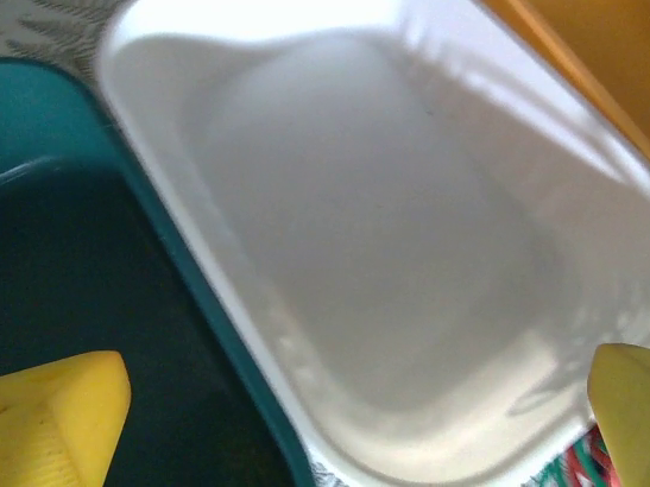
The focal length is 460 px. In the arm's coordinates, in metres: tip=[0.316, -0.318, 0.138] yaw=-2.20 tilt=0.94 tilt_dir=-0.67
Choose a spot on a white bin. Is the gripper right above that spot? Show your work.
White bin: at (404, 226)
Going straight down, the gripper lands at: (343, 411)
Gap right in the image ≈ 0.031 m
Gap up in the image ≈ 0.086 m
Image right, in the arm's axes = (cos(yaw), sin(yaw)) = (cos(-2.20), sin(-2.20)) = (-0.589, -0.808)
Image up, in the arm's axes = (-sin(yaw), cos(yaw)) = (0.808, -0.589)
Move = gap right × image right + gap up × image up = 0.031 × (-0.589, -0.808) + 0.086 × (0.808, -0.589) = (0.051, -0.076) m
New position = tip + move = (0.316, -0.318) + (0.051, -0.076) = (0.367, -0.394) m
Length of the move = √(0.051² + (-0.076)²) = 0.092 m
Lined up (within 0.02 m)? 0.092 ≥ 0.02, so no
